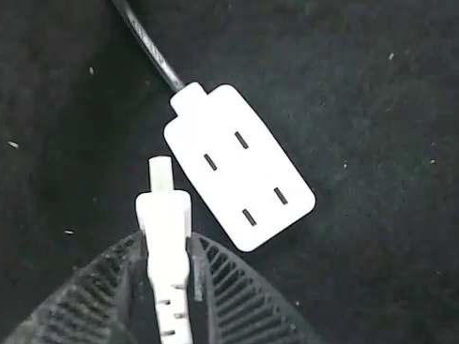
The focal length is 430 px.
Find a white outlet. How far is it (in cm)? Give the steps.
Pixel: (240, 167)
Endpoints: (183, 89), (282, 231)
Apparent size = sqrt((282 - 183)^2 + (231 - 89)^2) = 173 px
Actual size ≈ 5.9 cm
Depth = focal length * actual size / apparent size = 430 * 5.9 / 173 = 14.7 cm
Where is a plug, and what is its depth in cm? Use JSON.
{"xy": [162, 205], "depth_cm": 12.8}
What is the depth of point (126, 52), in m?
0.155
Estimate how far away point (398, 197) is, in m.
0.154
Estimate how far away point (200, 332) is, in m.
0.161
